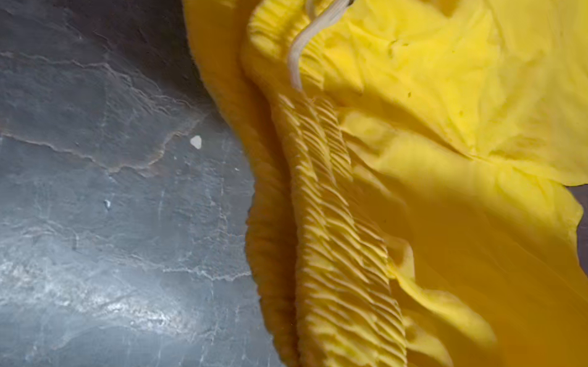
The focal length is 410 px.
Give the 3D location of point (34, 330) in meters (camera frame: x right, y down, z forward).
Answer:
(-0.112, 0.059, 0.188)

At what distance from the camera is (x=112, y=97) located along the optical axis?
0.180 metres

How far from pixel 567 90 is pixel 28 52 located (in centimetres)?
44.6

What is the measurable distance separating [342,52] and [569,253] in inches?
12.76

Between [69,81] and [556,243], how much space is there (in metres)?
0.425

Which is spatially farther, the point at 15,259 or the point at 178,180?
the point at 178,180

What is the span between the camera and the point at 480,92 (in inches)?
12.45

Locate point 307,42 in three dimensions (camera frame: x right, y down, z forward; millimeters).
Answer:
(6, -59, 183)

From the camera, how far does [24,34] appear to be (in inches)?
6.16

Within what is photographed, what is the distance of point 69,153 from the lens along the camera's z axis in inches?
6.97

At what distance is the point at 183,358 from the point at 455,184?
0.713 ft

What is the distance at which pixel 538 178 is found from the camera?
394 mm

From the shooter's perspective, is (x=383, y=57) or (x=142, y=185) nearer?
(x=142, y=185)

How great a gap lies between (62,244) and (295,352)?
13.1 centimetres

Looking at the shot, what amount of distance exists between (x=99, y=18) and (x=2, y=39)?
3.5 cm

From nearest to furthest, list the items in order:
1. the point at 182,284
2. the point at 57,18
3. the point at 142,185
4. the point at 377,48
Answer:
the point at 57,18 → the point at 142,185 → the point at 182,284 → the point at 377,48

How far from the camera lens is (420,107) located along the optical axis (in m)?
0.282

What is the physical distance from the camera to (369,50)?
0.245 meters

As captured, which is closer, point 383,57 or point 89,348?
point 89,348

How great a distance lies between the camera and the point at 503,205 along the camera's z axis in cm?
36.0

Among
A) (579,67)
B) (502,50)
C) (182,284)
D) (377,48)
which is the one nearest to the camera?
(182,284)

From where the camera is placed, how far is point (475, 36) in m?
0.289

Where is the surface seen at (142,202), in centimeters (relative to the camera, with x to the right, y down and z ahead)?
(-7.2, 0.8, 20.1)
